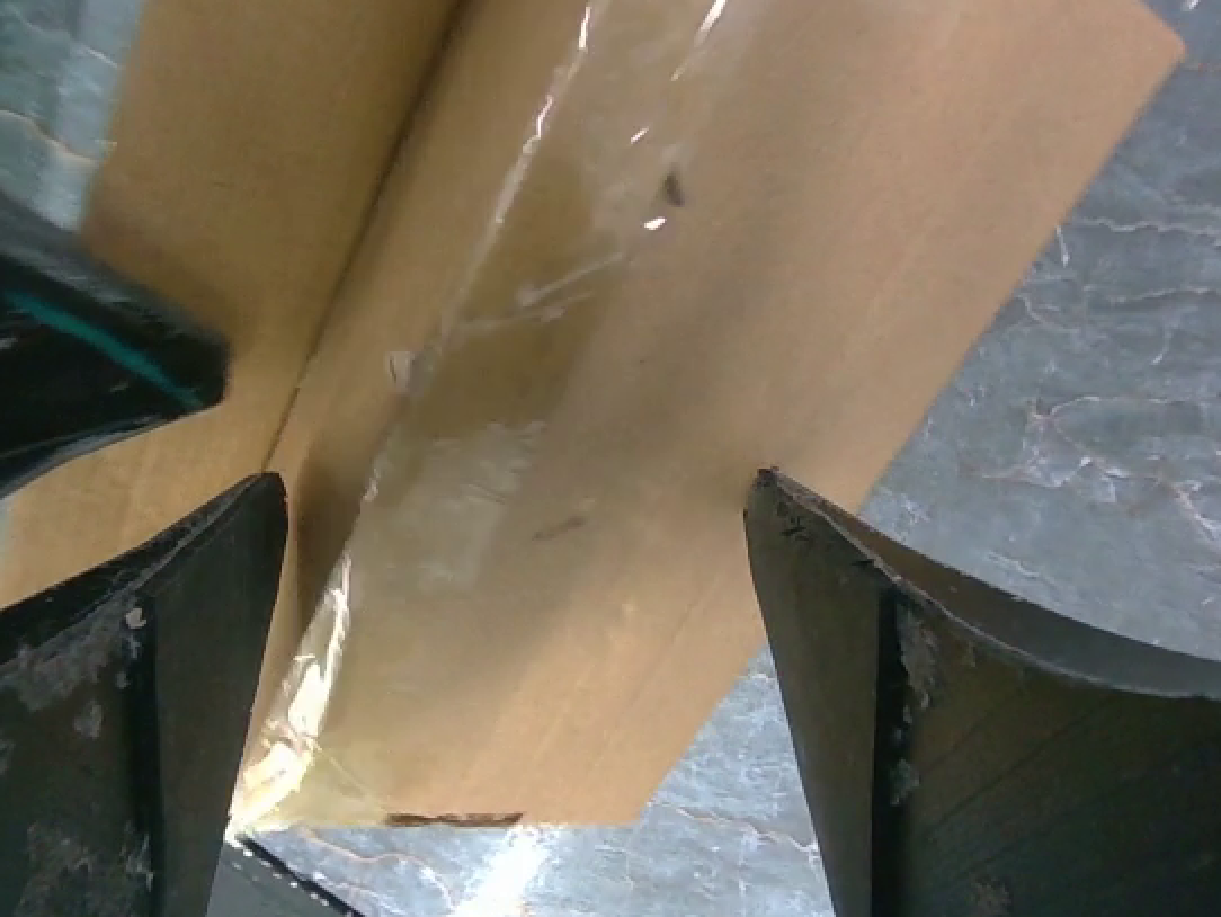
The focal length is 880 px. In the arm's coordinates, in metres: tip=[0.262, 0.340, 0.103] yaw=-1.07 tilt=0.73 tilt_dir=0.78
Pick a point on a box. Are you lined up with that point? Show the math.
Box: at (694, 239)
Going straight down, the gripper lands at: (514, 496)
Offset right in the picture ≈ 0.029 m
Offset up in the picture ≈ 0.043 m
Picture right, in the arm's axes = (cos(yaw), sin(yaw)) = (cos(-1.07), sin(-1.07)) = (0.480, -0.877)
Picture up, in the arm's axes = (-sin(yaw), cos(yaw)) = (0.877, 0.480)
Move = offset right × picture right + offset up × picture up = 0.029 × (0.480, -0.877) + 0.043 × (0.877, 0.480) = (0.052, -0.005) m
Target = tip + move = (0.262, 0.340) + (0.052, -0.005) = (0.314, 0.335) m
Distance to move = √(0.052² + (-0.005)²) = 0.052 m
Lined up (within 0.02 m)? 0.052 ≥ 0.02, so no
